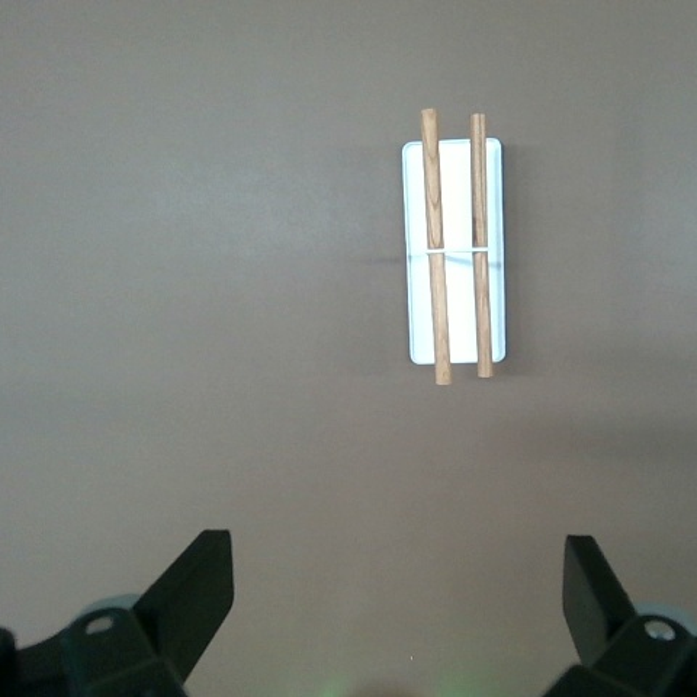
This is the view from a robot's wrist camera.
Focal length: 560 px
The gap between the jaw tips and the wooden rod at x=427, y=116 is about 16.3 in.
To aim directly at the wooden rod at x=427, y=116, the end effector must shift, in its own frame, up.
